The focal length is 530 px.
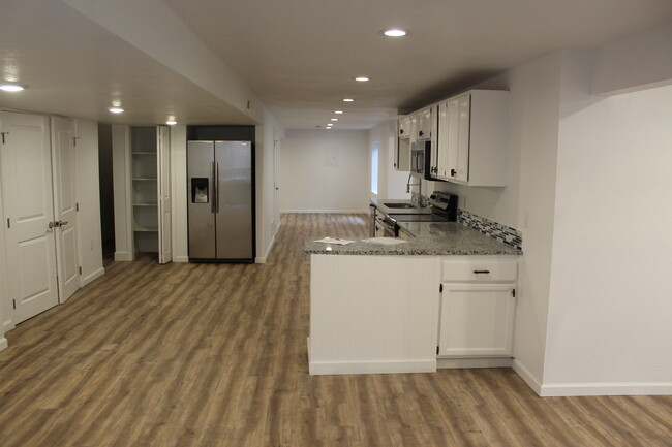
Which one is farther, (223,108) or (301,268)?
(301,268)

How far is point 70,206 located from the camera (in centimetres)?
592

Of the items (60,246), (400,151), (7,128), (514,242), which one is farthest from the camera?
(400,151)

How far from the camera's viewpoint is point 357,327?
3816 millimetres

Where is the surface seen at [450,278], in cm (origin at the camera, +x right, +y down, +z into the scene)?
(82, 40, 383)

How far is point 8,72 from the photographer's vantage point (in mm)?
2627

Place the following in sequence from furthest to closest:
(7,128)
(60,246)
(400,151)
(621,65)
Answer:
(400,151), (60,246), (7,128), (621,65)

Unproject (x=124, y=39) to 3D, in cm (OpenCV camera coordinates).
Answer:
(-77, -67, 192)

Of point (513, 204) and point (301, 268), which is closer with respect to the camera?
point (513, 204)

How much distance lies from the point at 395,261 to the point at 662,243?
173 cm

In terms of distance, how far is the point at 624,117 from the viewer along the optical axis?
3.31 m

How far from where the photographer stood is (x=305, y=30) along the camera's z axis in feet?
9.27

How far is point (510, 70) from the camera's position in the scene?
4.05m

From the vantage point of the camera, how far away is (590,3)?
2.25 metres

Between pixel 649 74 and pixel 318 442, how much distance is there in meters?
2.62

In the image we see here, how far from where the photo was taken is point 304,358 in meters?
4.13

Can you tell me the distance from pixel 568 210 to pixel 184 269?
209 inches

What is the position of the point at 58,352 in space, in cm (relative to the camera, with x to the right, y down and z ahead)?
(-220, 102, 420)

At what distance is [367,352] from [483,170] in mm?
1631

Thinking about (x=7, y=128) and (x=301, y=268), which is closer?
(x=7, y=128)

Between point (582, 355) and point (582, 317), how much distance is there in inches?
10.2

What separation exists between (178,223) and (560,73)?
5829 mm

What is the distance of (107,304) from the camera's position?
220 inches
